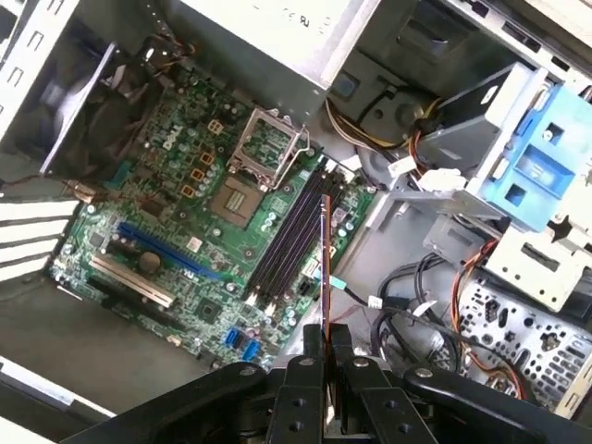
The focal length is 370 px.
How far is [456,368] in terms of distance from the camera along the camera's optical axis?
338mm

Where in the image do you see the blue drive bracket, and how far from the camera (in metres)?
(546, 166), 0.226 metres

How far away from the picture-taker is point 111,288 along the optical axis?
1.169ft

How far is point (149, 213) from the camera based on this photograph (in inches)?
14.14

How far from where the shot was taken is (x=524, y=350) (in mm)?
296

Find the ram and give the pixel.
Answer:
(326, 268)

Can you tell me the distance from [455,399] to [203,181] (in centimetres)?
30.0

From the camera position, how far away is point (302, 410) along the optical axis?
8.8 cm

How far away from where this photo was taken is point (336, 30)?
217 mm

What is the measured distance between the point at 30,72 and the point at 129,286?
0.210 metres

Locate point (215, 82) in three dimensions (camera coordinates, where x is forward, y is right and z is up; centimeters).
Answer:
(35.7, -7.9, 14.1)

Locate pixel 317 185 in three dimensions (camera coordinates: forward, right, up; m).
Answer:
(0.362, 0.021, 0.040)

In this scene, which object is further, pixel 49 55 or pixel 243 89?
pixel 243 89

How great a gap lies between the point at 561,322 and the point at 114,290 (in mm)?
391

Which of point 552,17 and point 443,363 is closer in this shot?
point 552,17

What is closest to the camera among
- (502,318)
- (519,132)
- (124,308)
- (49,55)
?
(49,55)

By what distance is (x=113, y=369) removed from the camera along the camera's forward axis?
0.948ft

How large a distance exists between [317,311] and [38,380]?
0.243 m

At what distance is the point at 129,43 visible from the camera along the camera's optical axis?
10.43 inches
